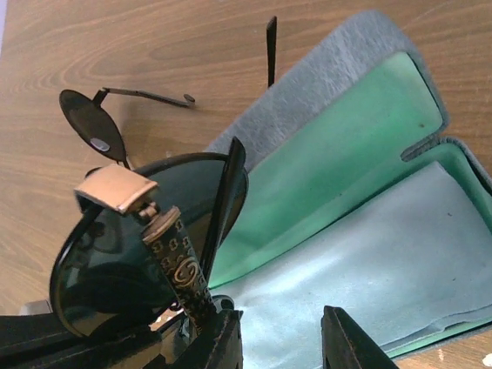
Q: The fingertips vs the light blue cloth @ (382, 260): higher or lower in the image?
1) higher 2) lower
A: 2
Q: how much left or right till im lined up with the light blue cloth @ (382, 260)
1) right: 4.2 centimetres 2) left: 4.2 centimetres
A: 1
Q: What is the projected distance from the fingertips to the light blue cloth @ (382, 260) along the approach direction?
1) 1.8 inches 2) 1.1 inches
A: 1
